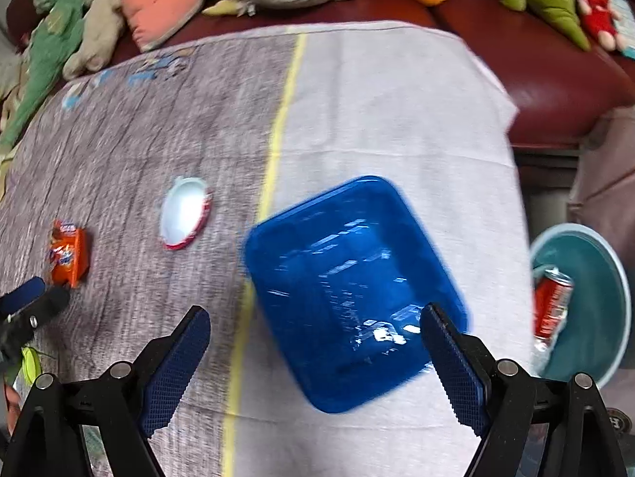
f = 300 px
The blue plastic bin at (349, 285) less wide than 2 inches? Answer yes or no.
no

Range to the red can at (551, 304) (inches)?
12.6 inches

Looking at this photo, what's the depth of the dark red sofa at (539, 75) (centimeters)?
41.4 centimeters

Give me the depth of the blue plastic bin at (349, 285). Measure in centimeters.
24.5 centimeters

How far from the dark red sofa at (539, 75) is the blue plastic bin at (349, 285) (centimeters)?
57.3 centimeters

